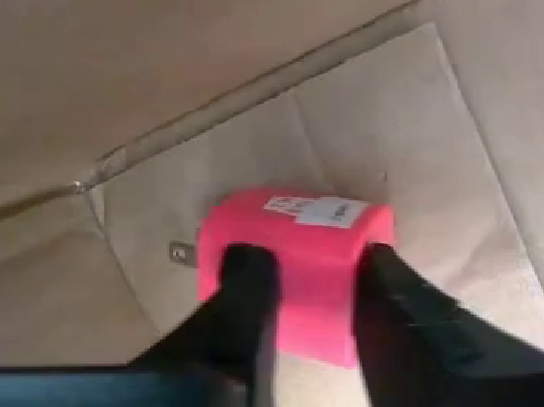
viewer distance to the pink block at (307, 265) - 4 inches
